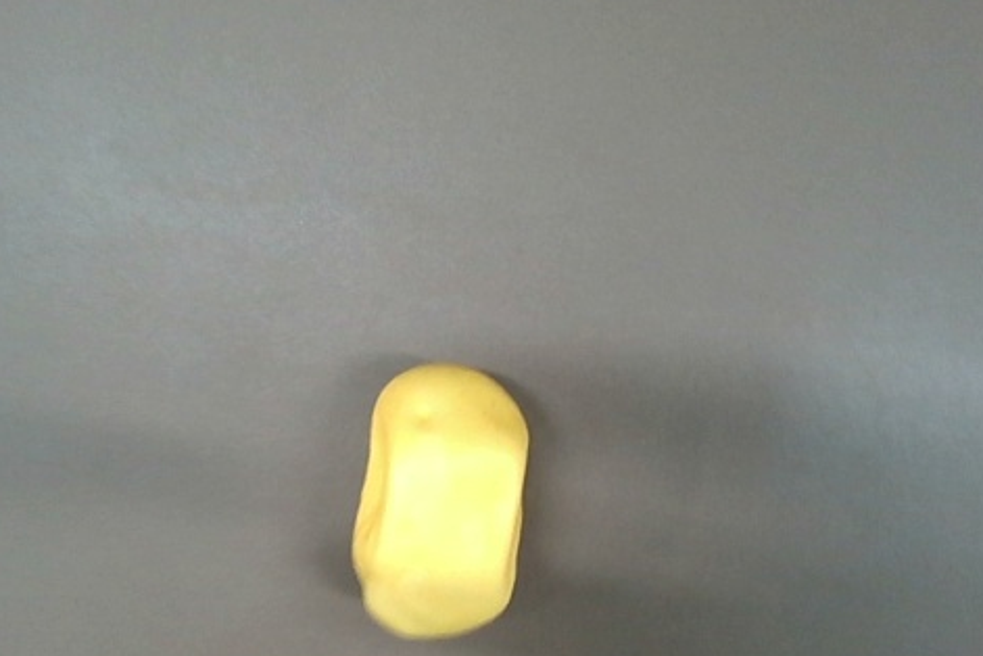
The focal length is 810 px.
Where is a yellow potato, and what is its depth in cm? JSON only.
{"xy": [439, 506], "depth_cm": 22.3}
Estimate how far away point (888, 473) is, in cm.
27.1
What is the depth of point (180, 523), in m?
0.285
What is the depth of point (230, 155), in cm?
26.9
